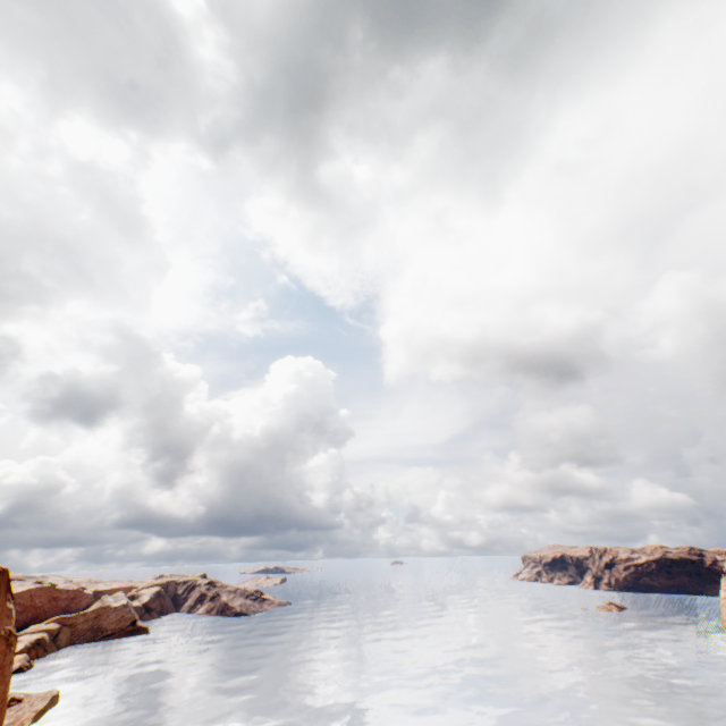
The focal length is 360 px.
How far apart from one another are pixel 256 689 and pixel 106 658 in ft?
135

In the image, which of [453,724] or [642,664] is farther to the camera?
[642,664]

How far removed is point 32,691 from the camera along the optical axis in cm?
5750

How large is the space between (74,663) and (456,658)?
7420 cm

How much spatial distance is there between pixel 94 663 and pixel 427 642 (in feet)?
218

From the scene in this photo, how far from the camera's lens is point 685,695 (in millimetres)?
49000

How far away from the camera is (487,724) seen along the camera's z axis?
142 feet

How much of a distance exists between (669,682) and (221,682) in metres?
68.6

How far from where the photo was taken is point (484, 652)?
69875 mm

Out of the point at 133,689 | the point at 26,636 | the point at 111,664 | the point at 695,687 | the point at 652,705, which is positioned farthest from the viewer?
the point at 26,636

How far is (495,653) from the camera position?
6894 cm

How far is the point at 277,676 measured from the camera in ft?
199

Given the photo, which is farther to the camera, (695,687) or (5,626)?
(695,687)

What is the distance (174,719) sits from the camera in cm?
4666

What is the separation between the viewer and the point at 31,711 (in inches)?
1876

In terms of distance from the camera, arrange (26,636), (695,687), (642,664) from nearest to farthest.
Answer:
1. (695,687)
2. (642,664)
3. (26,636)

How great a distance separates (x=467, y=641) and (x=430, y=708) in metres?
36.0

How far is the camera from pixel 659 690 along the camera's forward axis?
168ft

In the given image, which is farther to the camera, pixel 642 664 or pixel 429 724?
pixel 642 664

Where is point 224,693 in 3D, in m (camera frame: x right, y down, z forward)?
(-20.79, 49.48, 54.31)

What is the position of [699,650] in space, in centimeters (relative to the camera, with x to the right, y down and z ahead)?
(6249, 5342, 6744)

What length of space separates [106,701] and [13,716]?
10.4 meters

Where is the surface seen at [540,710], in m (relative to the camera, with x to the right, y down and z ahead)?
(22.57, 44.21, 46.16)
